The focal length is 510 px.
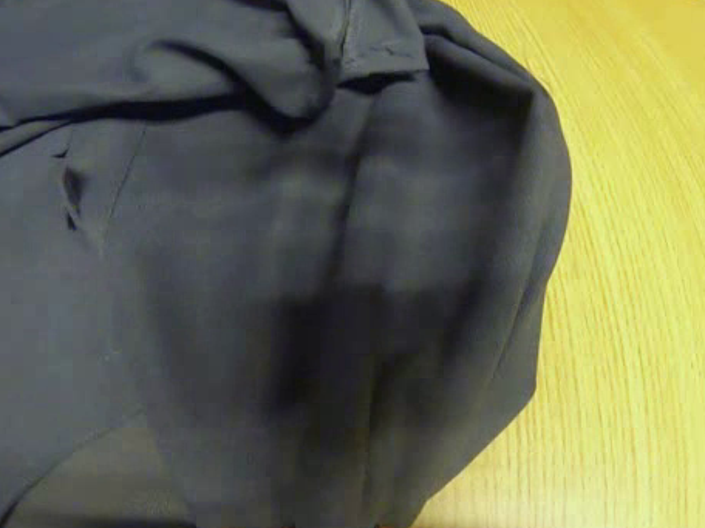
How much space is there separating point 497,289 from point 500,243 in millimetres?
18

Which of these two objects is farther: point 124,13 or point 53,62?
point 124,13

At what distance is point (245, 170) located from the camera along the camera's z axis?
0.589ft

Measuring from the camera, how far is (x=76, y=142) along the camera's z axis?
0.191 metres

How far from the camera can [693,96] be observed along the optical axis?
0.225m

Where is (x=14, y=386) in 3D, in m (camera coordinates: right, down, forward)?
(-0.119, 0.045, 0.141)

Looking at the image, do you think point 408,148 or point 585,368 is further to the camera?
point 408,148

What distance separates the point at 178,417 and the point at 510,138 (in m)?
0.160

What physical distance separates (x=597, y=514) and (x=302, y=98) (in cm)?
19.5

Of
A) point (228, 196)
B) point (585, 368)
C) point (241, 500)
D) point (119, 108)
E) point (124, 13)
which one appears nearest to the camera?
point (241, 500)

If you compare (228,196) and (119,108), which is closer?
(228,196)

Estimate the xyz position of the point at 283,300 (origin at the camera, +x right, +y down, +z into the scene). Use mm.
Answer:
(-21, 13, 153)

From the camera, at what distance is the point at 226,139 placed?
0.188 metres

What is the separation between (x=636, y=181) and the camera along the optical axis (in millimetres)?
191

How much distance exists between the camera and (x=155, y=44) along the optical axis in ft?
0.589

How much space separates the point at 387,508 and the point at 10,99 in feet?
0.836

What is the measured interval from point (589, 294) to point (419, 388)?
0.077 m

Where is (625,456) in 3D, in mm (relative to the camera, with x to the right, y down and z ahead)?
(92, 68, 135)

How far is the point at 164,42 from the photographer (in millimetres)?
178

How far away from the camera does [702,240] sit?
176 mm

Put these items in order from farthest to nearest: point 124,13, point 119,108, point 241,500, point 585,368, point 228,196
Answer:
1. point 124,13
2. point 119,108
3. point 228,196
4. point 585,368
5. point 241,500

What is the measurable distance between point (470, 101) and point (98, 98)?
15.5 cm

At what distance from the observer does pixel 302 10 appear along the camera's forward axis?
195mm
